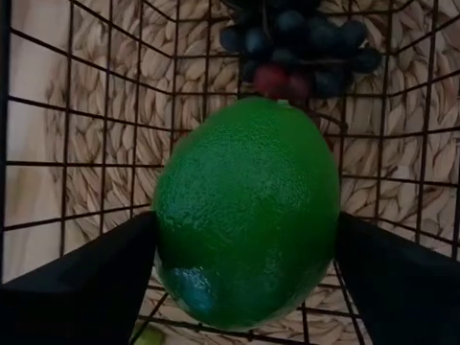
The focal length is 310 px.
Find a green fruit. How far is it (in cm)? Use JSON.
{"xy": [245, 197], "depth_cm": 8.8}
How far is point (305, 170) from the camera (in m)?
0.092
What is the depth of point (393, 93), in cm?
21.5
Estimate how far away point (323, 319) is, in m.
0.230
